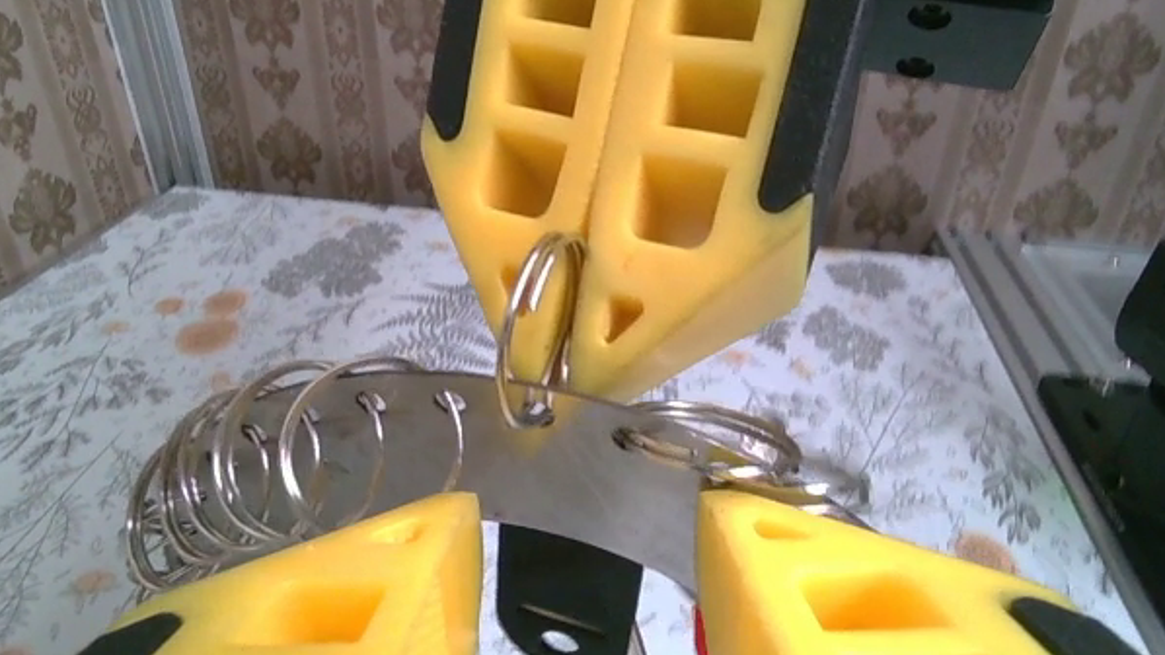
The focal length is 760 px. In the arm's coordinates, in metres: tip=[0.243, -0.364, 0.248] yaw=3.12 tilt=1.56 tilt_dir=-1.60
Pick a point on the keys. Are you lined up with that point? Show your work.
Keys: pixel (563, 620)
Where the gripper would land if it went straight down: (593, 524)
Offset right in the picture ≈ -0.004 m
Offset up in the picture ≈ 0.002 m
Picture right, in the arm's axes = (cos(yaw), sin(yaw)) = (cos(3.12), sin(3.12)) = (-1.000, 0.022)
Picture up, in the arm's axes = (-sin(yaw), cos(yaw)) = (-0.022, -1.000)
Move = offset right × picture right + offset up × picture up = -0.004 × (-1.000, 0.022) + 0.002 × (-0.022, -1.000) = (0.004, -0.002) m
New position = tip + move = (0.243, -0.364) + (0.004, -0.002) = (0.247, -0.366) m
Distance to move = √(0.004² + (-0.002)²) = 0.004 m
Lined up (within 0.02 m)? 0.004 < 0.02, so yes
